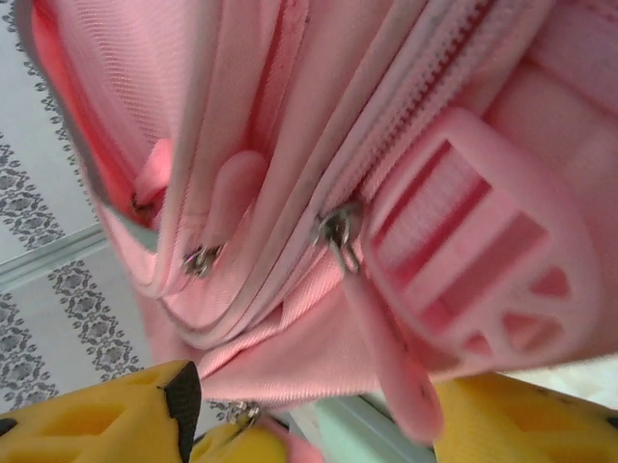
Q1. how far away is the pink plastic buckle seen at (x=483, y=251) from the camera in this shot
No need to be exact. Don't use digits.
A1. Six centimetres.

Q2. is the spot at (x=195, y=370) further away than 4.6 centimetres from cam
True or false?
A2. True.

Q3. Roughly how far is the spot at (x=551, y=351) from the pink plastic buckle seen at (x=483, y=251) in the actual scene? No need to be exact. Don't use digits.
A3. Two centimetres.

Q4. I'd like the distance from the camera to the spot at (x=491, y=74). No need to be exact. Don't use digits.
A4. Six centimetres.

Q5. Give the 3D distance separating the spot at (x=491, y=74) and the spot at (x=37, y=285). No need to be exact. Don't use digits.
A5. Ninety-one centimetres.

